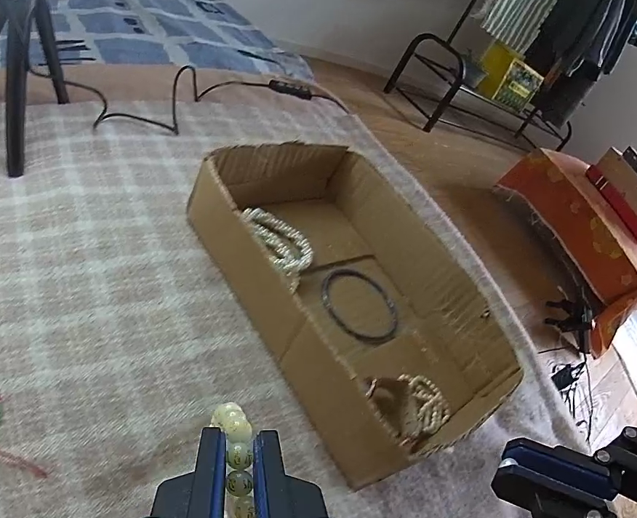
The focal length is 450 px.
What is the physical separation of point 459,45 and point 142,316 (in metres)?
2.283

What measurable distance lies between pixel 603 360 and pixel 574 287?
0.320 metres

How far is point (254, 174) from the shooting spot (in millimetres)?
376

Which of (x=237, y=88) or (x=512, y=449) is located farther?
(x=237, y=88)

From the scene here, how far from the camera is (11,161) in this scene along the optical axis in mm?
308

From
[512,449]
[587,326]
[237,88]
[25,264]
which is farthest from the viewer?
[587,326]

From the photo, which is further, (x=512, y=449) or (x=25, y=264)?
(x=25, y=264)

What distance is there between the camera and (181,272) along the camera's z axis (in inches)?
12.30

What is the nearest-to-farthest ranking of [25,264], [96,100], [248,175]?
[25,264]
[248,175]
[96,100]

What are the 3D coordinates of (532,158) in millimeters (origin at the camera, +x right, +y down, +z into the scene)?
(852, -417, 1605)

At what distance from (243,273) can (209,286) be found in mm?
35

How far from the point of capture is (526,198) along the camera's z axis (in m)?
1.652

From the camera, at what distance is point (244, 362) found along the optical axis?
0.285m

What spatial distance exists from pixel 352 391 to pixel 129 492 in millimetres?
133

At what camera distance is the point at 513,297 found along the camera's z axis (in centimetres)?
125.9

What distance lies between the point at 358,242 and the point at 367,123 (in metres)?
1.317

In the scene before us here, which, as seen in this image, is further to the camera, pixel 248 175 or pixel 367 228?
pixel 367 228

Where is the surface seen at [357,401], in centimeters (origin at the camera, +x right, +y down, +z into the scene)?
(2.3, 7.7, 23.8)

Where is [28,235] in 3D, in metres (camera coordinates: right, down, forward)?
(-0.204, -0.024, 0.274)

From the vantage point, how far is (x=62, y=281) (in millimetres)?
263

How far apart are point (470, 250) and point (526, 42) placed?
197.9 cm

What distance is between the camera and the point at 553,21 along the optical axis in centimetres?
182.3

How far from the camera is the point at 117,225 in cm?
31.7
